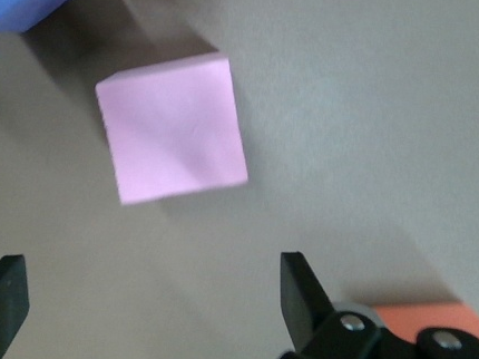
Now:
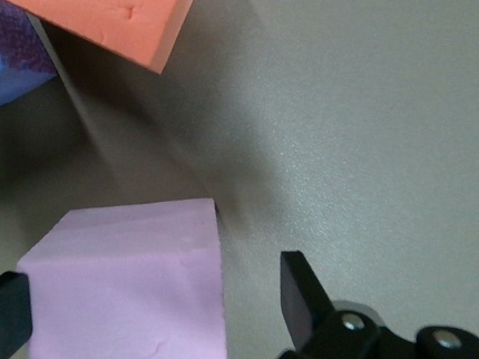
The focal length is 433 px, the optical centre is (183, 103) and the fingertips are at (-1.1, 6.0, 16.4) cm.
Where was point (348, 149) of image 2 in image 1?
[327, 11]
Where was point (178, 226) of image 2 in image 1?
[201, 58]
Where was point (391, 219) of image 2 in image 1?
[361, 60]
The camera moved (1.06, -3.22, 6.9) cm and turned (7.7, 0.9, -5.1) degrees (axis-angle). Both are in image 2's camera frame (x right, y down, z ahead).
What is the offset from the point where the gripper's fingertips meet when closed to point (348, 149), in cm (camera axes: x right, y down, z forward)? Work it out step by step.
Match in image 1: (327, 11)
Lens distortion: small
Corrected for the turn = (327, 11) rotated by (-7.7, -0.9, 5.1) degrees = (322, 83)
Disparity in y = 83 - 149 = -66 px
Pixels from centre = 83 - 103 = -20 px
Depth = (focal length * move down - pixels from centre * move ahead) / disparity = (433 * (-3.22) - (-20) * 6.9) / (-66) = (-1394.26 - (-138)) / (-66) = -1256.26 / (-66) = 19.0 cm
Right of the camera = (x - centre x) * depth / focal length = (348 - 183) * 19.0 / 433 = 7.2 cm
Down from the camera = (y - centre y) * depth / focal length = (149 - 103) * 19.0 / 433 = 2.0 cm
Offset = (right, down, depth) - fingertips = (7.2, 2.0, 19.0) - (-1.1, 6.0, 16.4) = (8.3, -4.0, 2.6) cm
If I closed now, would that point be between the fingertips? no
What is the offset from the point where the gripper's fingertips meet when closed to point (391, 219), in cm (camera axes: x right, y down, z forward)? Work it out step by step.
Match in image 1: (361, 60)
Lens distortion: small
Corrected for the turn = (361, 60) rotated by (-7.7, -0.9, 5.1) degrees = (353, 134)
Disparity in y = 134 - 219 = -85 px
Pixels from centre = 134 - 103 = 31 px
Depth = (focal length * move down - pixels from centre * move ahead) / disparity = (433 * (-3.22) - 31 * 6.9) / (-85) = (-1394.26 - 213.9) / (-85) = -1608.16 / (-85) = 18.9 cm
Right of the camera = (x - centre x) * depth / focal length = (391 - 183) * 18.9 / 433 = 9.1 cm
Down from the camera = (y - centre y) * depth / focal length = (219 - 103) * 18.9 / 433 = 5.1 cm
Offset = (right, down, depth) - fingertips = (9.1, 5.1, 18.9) - (-1.1, 6.0, 16.4) = (10.2, -0.9, 2.5) cm
If I closed now, would that point be between the fingertips? no
